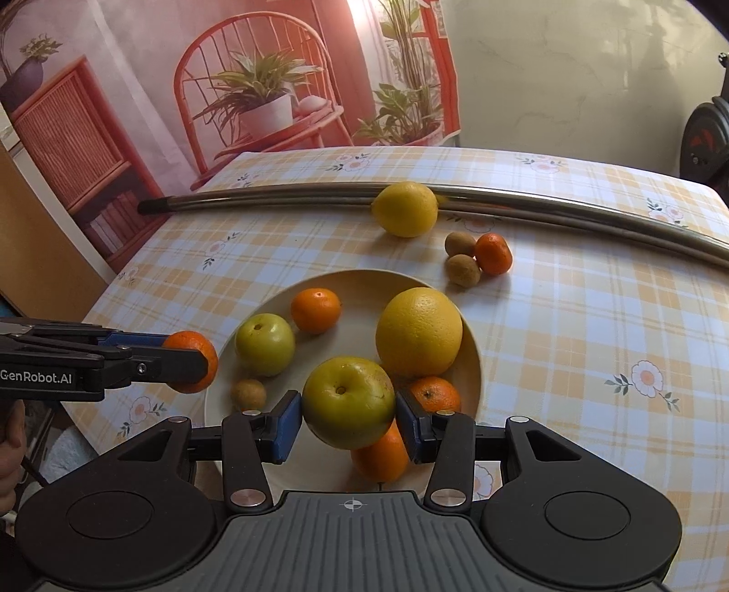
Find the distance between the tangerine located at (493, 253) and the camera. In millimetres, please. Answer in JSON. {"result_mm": 253}
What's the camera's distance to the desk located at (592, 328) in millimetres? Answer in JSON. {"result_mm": 216}
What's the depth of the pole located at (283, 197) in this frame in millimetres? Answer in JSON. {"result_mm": 419}
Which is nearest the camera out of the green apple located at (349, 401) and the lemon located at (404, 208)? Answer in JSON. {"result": "green apple"}
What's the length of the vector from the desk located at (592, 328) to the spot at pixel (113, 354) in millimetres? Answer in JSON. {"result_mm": 315}
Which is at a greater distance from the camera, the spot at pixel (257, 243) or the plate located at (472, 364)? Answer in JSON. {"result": "spot at pixel (257, 243)"}
